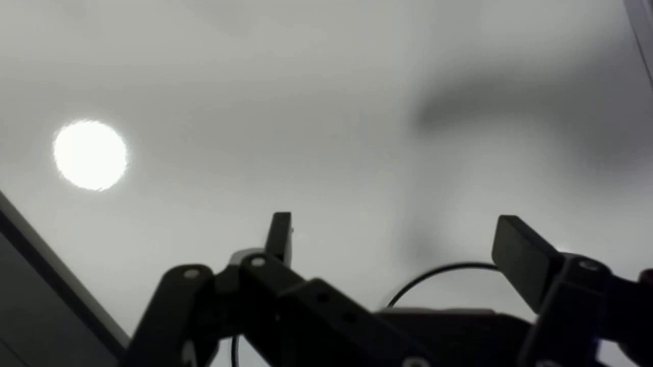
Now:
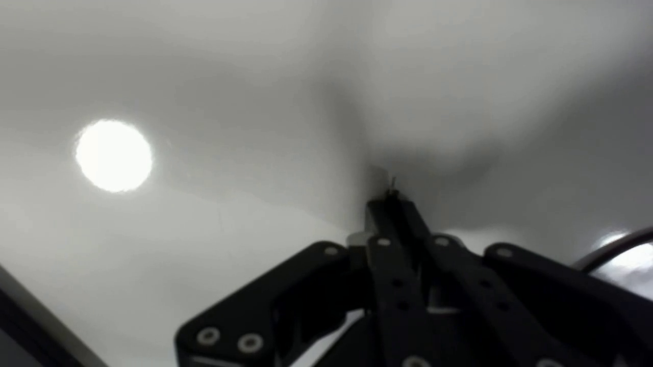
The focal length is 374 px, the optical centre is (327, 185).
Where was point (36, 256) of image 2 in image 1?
[93, 266]
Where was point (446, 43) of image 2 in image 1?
[334, 166]
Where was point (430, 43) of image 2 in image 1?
[325, 165]
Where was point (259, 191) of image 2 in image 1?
[230, 235]
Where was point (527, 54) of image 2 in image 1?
[375, 173]
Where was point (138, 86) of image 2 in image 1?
[166, 176]
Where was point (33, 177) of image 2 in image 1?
[98, 220]
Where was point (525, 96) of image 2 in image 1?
[375, 194]
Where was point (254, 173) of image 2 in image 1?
[228, 225]
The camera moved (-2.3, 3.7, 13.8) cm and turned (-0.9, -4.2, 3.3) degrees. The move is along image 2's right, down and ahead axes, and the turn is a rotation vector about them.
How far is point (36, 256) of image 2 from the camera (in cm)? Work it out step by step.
Same point in image 1: (93, 266)
Lens distortion: small
Without the rotation = (93, 266) rotated by (0.9, 4.2, -3.3) degrees = (135, 269)
Disparity in x = 135 - 36 = 99 px
Pixels from centre = 135 - 327 = -192 px
Depth = (focal length * move right - pixels from centre * move ahead) / disparity = (374 * (-2.3) - (-192) * 13.8) / 99 = (-860.2 - (-2649.6)) / 99 = 1789.4 / 99 = 18.1 cm
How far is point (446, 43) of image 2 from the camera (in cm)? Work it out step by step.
Same point in image 1: (334, 166)
Lens distortion: small
Without the rotation = (334, 166) rotated by (0.9, 4.2, -3.3) degrees = (360, 159)
Disparity in y = 159 - 43 = 116 px
Pixels from centre = 159 - 185 = -26 px
Depth = (focal length * move down - pixels from centre * move ahead) / disparity = (374 * 3.7 - (-26) * 13.8) / 116 = (1383.8 - (-358.8)) / 116 = 1742.6 / 116 = 15.0 cm
